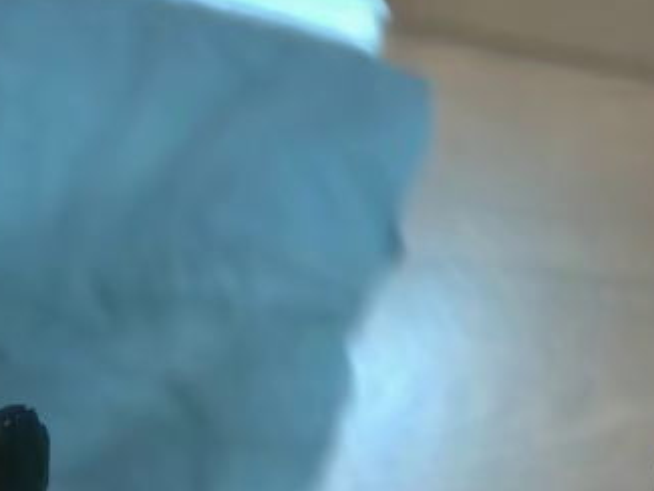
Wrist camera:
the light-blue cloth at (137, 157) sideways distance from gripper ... Left by 11 cm
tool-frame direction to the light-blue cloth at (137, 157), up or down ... Down
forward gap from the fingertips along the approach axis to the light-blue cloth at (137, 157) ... 22 cm
